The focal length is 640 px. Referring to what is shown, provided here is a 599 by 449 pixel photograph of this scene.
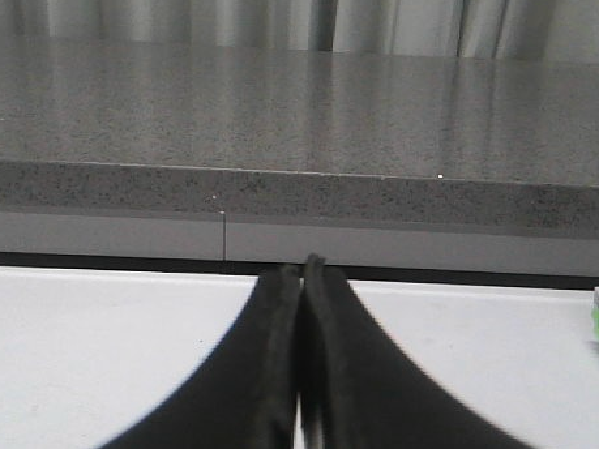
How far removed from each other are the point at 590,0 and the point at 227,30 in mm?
642

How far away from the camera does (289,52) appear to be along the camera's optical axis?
107.2cm

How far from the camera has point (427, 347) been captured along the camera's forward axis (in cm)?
47.3

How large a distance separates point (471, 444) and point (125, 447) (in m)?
0.035

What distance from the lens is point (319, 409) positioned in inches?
3.59

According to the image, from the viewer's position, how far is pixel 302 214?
1.746ft

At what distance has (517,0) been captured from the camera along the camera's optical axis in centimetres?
106.3

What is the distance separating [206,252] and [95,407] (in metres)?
0.185

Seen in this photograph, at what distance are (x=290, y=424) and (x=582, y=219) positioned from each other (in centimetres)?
50.0

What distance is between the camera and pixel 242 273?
1.864 ft

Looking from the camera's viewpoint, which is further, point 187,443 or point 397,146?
point 397,146

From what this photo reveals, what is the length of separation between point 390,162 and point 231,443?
0.496 m

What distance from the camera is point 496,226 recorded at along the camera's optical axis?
53.2cm

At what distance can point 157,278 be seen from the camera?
1.790 ft

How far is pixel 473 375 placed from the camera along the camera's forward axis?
1.467ft

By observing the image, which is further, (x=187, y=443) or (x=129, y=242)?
(x=129, y=242)

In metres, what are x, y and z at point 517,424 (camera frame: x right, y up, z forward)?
(0.132, -0.121, 0.405)

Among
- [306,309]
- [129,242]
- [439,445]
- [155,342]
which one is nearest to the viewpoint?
[439,445]

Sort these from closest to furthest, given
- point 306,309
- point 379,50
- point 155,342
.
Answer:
point 306,309 → point 155,342 → point 379,50

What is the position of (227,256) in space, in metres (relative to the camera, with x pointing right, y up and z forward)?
(-0.063, -0.028, 0.563)

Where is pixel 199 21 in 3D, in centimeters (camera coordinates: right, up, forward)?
(-17.8, 35.9, 110.7)

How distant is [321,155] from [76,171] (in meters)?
0.205

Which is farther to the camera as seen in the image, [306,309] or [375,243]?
[375,243]
